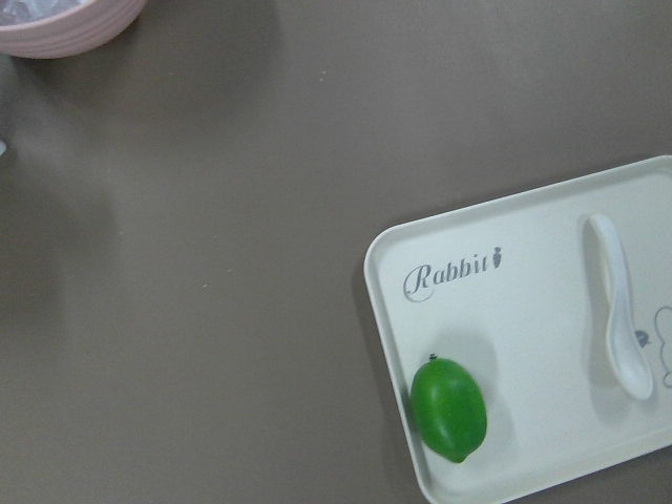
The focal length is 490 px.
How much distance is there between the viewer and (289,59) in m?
0.42

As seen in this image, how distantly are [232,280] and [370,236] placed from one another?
0.12 m

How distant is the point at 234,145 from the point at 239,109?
32 millimetres

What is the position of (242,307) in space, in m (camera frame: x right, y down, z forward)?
(-0.074, 0.041, 0.381)

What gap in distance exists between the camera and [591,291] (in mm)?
404

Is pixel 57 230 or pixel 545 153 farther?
pixel 545 153

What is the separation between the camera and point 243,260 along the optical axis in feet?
1.27

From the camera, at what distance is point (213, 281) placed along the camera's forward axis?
38.2 centimetres

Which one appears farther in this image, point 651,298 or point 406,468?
point 651,298

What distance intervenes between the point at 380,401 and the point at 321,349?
61mm

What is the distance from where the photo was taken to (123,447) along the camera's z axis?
35.7 centimetres

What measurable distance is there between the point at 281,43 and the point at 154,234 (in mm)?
194

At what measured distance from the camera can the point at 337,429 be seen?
1.219 feet

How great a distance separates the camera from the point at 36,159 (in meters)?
0.39

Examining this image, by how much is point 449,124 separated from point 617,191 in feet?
0.51

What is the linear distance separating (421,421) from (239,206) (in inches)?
8.44

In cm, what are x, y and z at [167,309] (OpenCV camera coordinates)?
(-13.0, 4.2, 37.6)

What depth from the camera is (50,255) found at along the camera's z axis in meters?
0.38

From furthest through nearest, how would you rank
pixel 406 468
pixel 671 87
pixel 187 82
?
pixel 671 87
pixel 187 82
pixel 406 468

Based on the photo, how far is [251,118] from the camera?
406mm

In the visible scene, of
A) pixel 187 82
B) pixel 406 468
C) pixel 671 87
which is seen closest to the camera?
pixel 406 468

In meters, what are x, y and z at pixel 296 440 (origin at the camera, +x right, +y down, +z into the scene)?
(-0.030, 0.140, 0.368)
